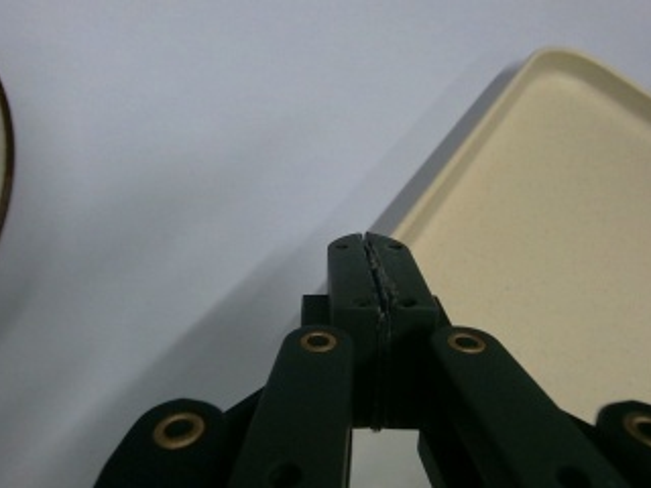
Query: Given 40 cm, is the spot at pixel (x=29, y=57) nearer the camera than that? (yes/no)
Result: Yes.
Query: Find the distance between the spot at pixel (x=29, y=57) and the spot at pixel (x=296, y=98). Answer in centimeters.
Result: Roughly 9.9 cm.
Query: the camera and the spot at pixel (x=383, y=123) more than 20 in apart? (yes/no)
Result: No.
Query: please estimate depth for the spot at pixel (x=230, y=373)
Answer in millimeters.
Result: Roughly 121 mm.
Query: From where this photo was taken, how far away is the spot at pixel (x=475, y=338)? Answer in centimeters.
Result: Roughly 7.2 cm.
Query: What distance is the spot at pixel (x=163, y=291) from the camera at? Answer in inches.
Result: Roughly 5.1 in.
